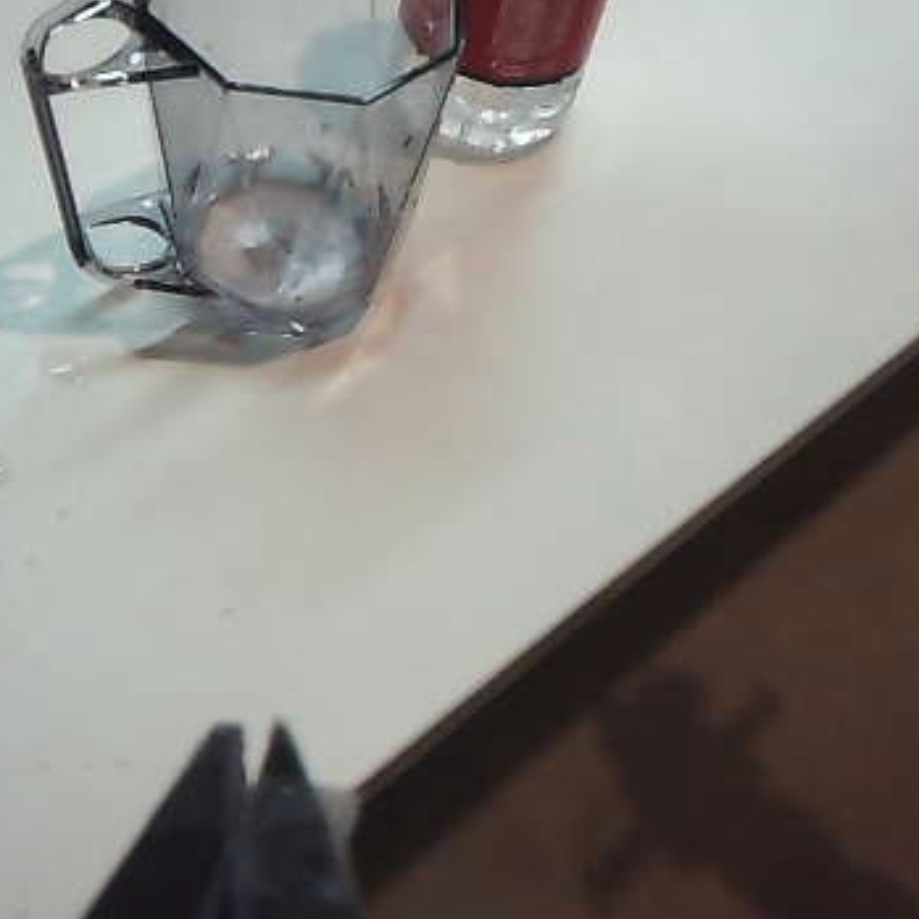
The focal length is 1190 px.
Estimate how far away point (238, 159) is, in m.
0.283
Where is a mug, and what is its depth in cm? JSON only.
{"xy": [288, 17], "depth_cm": 33.1}
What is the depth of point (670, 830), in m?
0.796
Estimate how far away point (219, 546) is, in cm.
30.7
